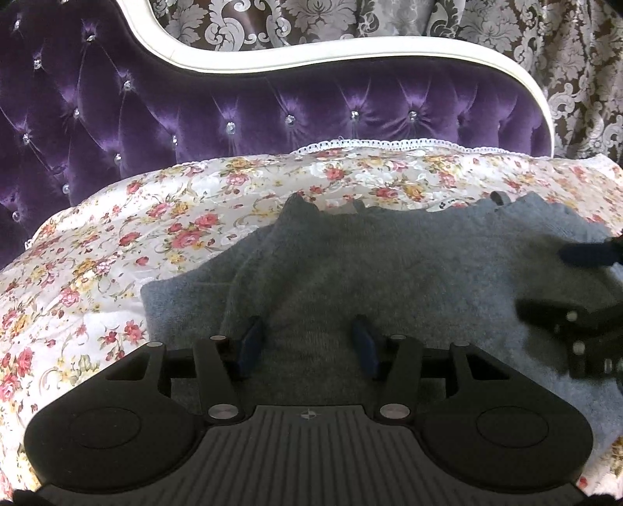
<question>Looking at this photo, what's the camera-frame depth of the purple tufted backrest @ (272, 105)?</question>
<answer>38.4 centimeters</answer>
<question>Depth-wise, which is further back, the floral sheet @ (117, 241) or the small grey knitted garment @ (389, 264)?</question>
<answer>the floral sheet</answer>
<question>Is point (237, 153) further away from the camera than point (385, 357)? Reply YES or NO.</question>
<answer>YES</answer>
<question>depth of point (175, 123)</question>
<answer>36.7 centimeters</answer>
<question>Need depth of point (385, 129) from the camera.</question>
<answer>39.9 centimeters</answer>
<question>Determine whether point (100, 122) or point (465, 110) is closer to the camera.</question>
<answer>point (100, 122)</answer>
